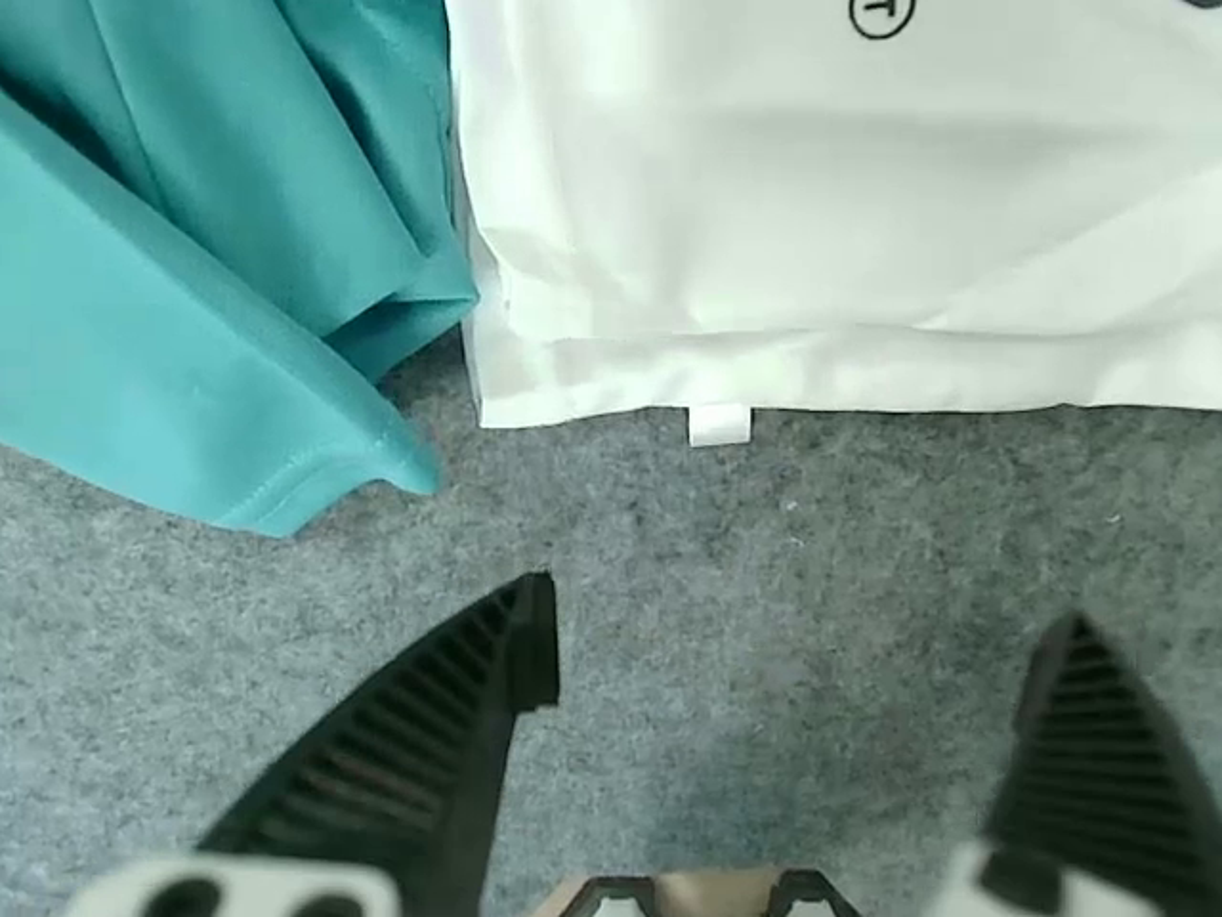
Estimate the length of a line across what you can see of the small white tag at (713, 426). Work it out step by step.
True span ≈ 1.4 cm
Endpoints: (690, 426), (751, 426)
Span in the image = 751 − 690 = 61 px
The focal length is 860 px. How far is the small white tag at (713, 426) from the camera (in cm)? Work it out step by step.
Depth = focal length × true span / span in the image = 860 × 1.4 / 61 = 19.7 cm
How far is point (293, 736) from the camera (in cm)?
22.9
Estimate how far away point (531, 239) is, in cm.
16.4
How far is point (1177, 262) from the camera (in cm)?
17.1
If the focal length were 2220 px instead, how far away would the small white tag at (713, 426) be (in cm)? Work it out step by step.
Depth = focal length × true span / span in the image = 2220 × 1.4 / 61 = 51.0 cm
